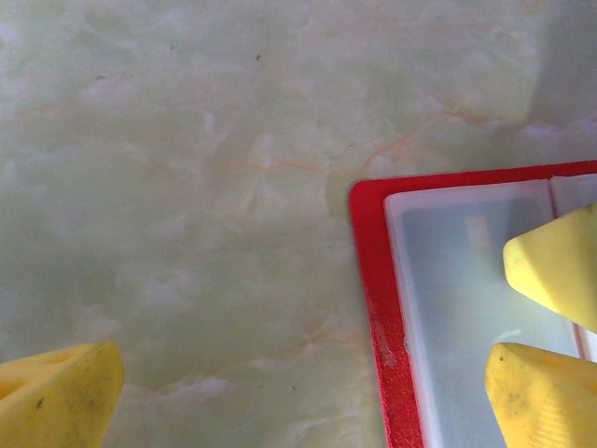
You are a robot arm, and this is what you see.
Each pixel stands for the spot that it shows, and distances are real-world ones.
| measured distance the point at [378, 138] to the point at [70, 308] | 11.1 cm |
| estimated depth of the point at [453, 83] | 13.8 cm |
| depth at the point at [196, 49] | 12.2 cm |
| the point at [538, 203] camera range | 13.1 cm |
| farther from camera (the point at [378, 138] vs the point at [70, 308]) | the point at [378, 138] |
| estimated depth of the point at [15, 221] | 10.5 cm |
